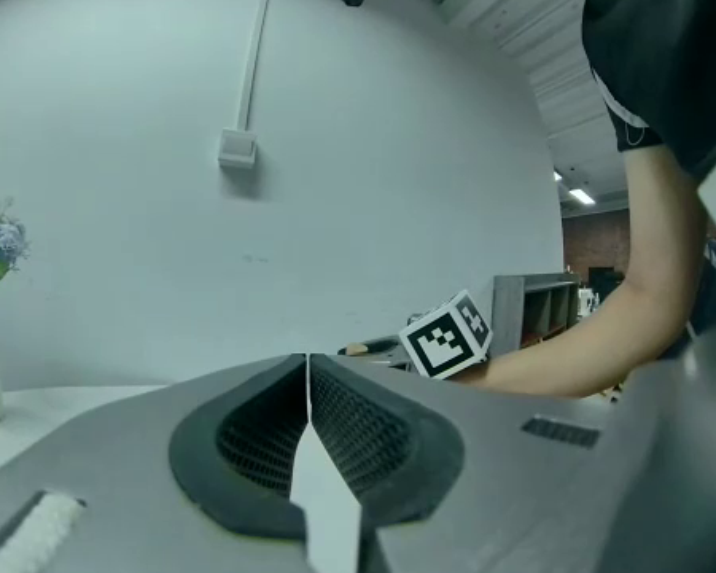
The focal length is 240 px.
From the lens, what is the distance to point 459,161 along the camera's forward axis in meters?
0.86

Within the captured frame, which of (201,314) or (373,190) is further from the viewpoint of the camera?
(373,190)

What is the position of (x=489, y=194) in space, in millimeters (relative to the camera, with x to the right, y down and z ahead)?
(580, -367, 964)

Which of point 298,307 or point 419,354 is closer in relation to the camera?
point 419,354

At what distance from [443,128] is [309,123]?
0.56 meters

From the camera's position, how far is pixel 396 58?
2.266ft

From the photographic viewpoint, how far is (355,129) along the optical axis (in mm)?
630

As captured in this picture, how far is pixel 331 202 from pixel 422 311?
45.7 centimetres

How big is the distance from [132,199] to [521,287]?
50.25 inches

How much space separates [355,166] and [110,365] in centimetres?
84.8

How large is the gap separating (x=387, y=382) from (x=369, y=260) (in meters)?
0.61

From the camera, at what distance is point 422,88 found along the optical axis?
755 mm

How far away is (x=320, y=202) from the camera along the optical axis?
0.60 meters

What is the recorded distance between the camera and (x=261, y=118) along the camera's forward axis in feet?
1.62

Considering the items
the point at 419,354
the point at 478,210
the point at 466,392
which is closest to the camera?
the point at 466,392

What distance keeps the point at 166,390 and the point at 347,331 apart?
0.62 metres

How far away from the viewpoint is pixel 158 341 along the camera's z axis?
0.45 meters

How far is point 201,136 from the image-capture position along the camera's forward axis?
1.399 ft

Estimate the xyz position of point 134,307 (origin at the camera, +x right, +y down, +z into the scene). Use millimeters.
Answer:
(-502, 75, 409)

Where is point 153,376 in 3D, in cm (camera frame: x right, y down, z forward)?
(-47.2, 24.5, 44.6)

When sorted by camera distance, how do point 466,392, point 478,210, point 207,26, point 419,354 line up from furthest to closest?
point 478,210, point 207,26, point 419,354, point 466,392

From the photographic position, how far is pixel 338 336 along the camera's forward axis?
0.67 meters

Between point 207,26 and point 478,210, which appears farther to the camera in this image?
point 478,210
